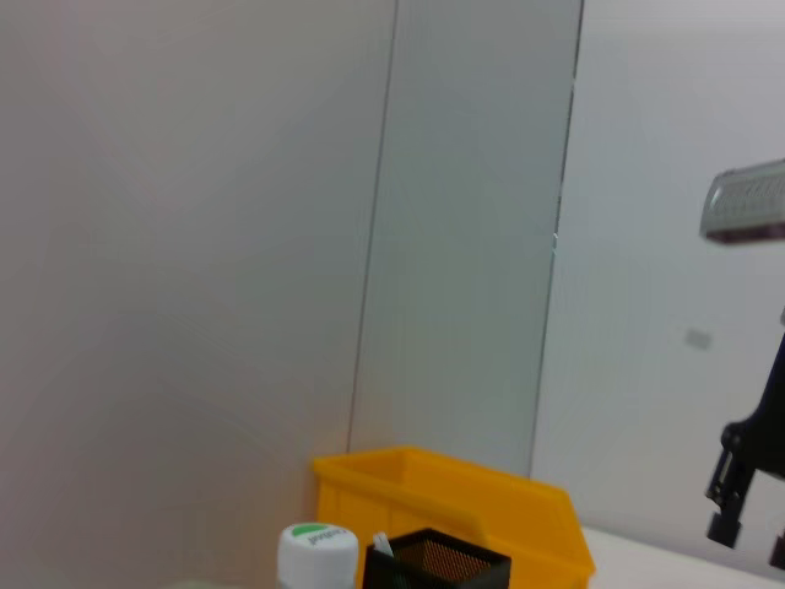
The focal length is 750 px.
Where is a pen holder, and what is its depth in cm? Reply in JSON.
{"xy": [432, 558], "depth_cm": 53.7}
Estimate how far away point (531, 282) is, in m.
1.002
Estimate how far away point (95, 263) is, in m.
0.496
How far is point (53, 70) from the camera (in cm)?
46.2
